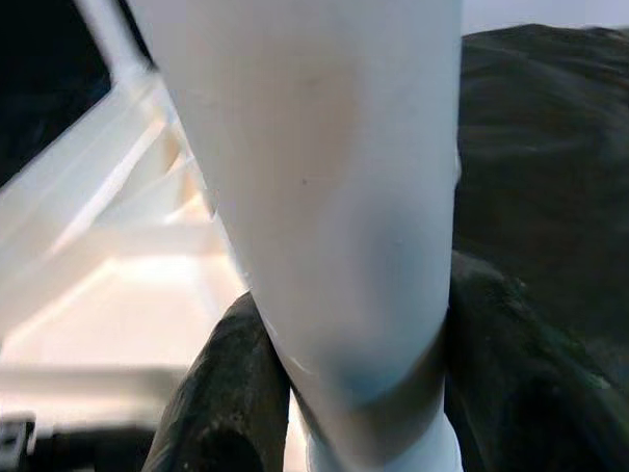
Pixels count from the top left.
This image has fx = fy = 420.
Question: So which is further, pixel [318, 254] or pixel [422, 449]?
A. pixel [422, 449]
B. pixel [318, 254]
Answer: A

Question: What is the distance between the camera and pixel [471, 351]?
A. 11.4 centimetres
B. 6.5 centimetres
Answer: B

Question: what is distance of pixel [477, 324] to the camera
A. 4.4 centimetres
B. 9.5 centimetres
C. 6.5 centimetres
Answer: C

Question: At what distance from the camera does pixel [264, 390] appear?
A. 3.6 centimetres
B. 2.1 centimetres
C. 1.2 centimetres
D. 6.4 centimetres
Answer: D

